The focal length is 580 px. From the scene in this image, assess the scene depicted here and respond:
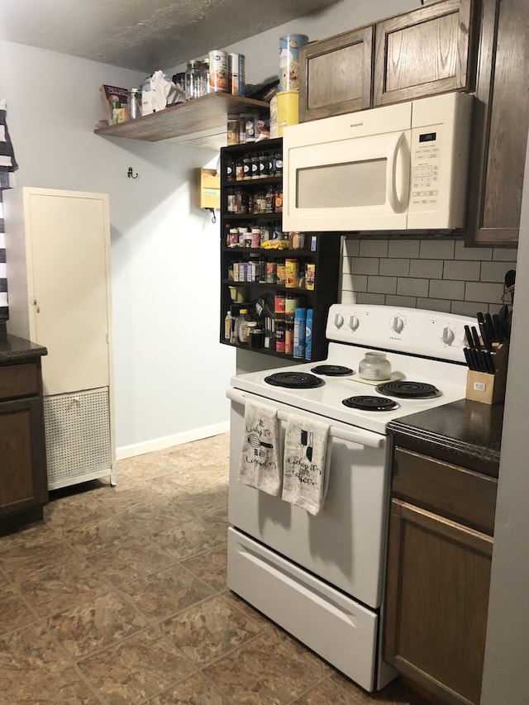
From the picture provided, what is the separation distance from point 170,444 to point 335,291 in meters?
2.04

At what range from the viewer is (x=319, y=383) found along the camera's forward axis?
6.98ft

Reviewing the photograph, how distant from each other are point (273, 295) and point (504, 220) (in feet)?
4.48

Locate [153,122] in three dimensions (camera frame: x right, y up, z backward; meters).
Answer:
(-0.59, 1.23, -3.11)

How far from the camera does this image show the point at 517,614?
122 cm

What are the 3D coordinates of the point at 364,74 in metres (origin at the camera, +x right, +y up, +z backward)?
(0.36, 0.98, -2.06)

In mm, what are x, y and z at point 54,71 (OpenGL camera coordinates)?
(-1184, 1581, -3273)

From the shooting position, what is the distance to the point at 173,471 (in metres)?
3.70

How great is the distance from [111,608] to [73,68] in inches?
114

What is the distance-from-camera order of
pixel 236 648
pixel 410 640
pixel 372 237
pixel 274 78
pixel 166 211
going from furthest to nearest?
1. pixel 166 211
2. pixel 274 78
3. pixel 372 237
4. pixel 236 648
5. pixel 410 640

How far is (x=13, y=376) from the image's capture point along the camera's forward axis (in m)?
2.73

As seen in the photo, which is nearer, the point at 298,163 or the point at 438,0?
the point at 438,0

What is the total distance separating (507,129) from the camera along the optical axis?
1744 millimetres

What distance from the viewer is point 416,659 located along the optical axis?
5.62 feet

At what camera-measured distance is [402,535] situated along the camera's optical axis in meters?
1.70

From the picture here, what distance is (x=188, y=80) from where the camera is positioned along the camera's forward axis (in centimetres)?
288

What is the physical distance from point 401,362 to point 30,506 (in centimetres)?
193

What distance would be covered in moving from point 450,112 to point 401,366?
0.93m

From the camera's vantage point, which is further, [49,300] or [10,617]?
[49,300]

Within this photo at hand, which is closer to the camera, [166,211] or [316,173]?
[316,173]

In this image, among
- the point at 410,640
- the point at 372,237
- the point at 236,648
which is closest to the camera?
the point at 410,640

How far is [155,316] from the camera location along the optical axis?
156 inches

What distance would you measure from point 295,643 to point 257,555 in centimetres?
33
